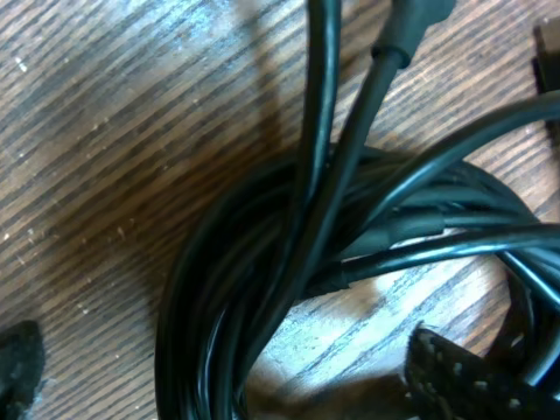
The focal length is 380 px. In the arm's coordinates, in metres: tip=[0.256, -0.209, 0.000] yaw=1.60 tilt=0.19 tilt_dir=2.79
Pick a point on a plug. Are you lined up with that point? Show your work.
Plug: pixel (411, 18)
Going straight down, the gripper lands at: (225, 344)
Error right in the picture ≈ 0.032 m
Error up in the picture ≈ 0.073 m
Picture right, in the arm's axes = (cos(yaw), sin(yaw)) = (cos(1.60), sin(1.60)) = (-0.029, 1.000)
Picture up, in the arm's axes = (-sin(yaw), cos(yaw)) = (-1.000, -0.029)
Move = error right × picture right + error up × picture up = 0.032 × (-0.029, 1.000) + 0.073 × (-1.000, -0.029) = (-0.074, 0.030) m
New position = tip + move = (0.256, -0.209) + (-0.074, 0.030) = (0.182, -0.179) m
Length of the move = √((-0.074)² + 0.030²) = 0.080 m
Lined up (within 0.02 m)? 0.080 ≥ 0.02, so no
